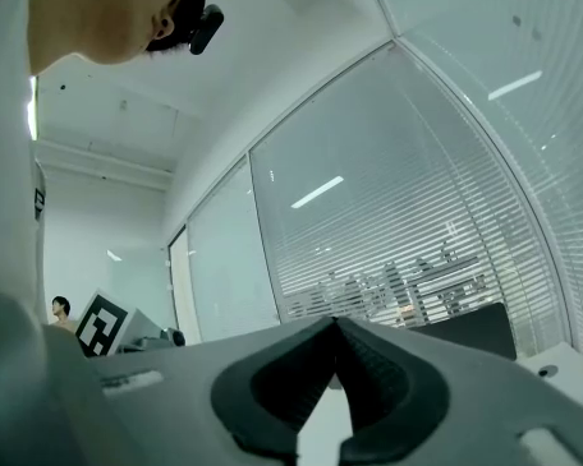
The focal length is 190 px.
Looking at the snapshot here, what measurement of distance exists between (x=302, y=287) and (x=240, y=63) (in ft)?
6.758

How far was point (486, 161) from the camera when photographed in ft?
1.431

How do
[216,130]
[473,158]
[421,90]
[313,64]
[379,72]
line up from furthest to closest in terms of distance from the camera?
[216,130] > [313,64] > [379,72] > [421,90] > [473,158]

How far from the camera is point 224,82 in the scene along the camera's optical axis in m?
1.656

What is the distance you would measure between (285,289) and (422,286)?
0.671m

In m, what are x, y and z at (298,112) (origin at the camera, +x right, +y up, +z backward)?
(0.018, 0.736, -1.070)

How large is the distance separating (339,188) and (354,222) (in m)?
0.182

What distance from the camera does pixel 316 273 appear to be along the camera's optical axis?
90.2 centimetres

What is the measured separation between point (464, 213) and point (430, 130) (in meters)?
0.366

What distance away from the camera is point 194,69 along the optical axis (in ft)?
4.828

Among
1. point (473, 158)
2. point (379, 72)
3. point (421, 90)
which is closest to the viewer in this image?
point (473, 158)

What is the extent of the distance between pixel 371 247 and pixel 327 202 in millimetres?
296

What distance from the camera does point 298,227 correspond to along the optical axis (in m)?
0.992

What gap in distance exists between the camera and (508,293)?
0.378 m

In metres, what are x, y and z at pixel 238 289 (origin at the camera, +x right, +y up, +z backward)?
(-0.366, -0.380, -1.321)

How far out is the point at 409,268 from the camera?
24.46 inches

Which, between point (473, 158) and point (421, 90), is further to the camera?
point (421, 90)

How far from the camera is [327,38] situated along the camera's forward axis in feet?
3.144

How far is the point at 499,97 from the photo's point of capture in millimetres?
342

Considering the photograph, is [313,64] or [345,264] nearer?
[345,264]

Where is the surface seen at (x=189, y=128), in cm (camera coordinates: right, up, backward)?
(-125.9, 120.4, -207.5)

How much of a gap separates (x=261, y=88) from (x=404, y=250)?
62.27 inches

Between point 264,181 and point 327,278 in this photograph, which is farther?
point 264,181
